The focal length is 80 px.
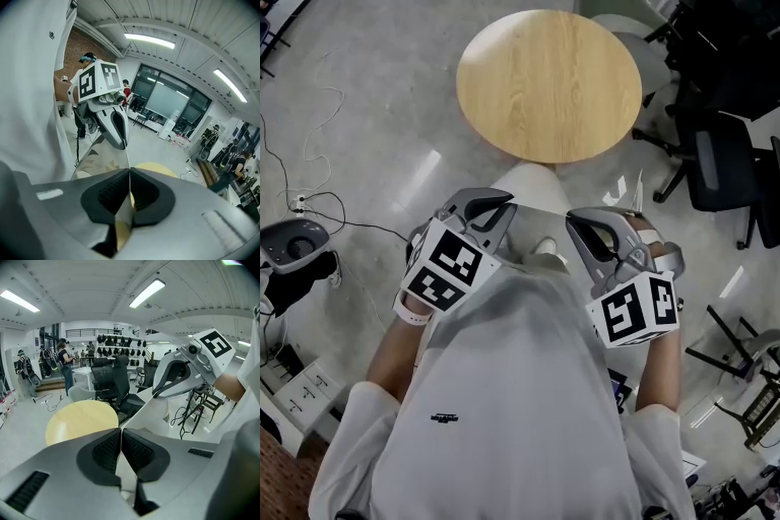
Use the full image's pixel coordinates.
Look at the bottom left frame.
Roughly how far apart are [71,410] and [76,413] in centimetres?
8.2

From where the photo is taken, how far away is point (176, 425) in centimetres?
148.5

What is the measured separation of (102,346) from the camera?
2.371 m

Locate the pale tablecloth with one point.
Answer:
[156, 406]

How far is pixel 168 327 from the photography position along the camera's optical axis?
3255mm

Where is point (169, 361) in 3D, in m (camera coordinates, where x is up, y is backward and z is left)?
(0.055, -0.140, -0.080)

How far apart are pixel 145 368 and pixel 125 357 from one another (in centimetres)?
85.1

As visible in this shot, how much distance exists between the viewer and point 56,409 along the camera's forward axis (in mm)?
1418

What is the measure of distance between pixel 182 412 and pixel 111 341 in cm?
324.3

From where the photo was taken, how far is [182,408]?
6.690 ft

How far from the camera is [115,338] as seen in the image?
241.2 centimetres

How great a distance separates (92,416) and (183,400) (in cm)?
290.8

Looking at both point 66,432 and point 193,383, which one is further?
point 66,432

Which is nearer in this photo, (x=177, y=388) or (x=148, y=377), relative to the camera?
(x=177, y=388)

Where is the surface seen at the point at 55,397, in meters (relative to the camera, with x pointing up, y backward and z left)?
(-0.252, -1.791, 2.344)

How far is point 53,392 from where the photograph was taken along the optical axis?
198.0 centimetres

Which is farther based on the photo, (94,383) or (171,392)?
(94,383)

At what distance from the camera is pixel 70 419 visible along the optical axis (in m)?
0.501
